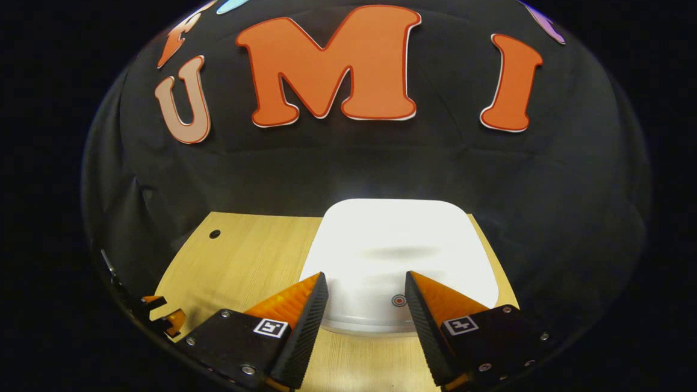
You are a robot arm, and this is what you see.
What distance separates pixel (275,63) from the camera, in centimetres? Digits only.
25.2
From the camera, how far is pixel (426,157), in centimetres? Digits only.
40.3
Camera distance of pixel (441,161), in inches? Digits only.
16.0
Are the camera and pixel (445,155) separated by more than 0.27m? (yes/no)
yes
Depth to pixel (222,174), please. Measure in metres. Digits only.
0.513
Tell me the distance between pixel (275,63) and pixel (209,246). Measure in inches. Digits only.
25.8
